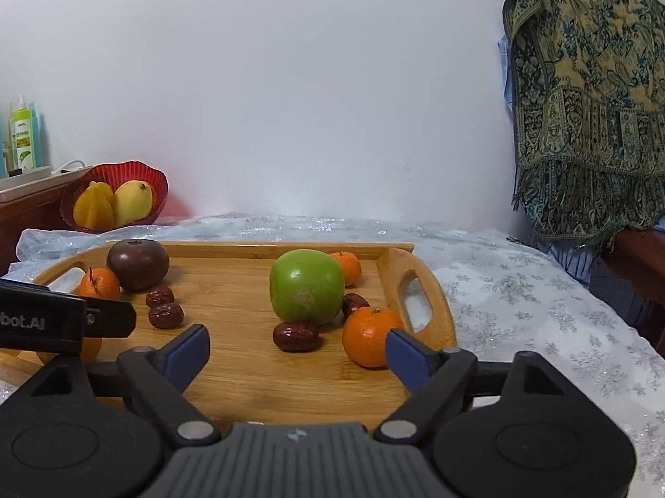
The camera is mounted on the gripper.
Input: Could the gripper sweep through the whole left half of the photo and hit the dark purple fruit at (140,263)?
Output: yes
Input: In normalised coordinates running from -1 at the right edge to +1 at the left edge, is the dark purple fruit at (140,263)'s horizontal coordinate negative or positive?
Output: positive
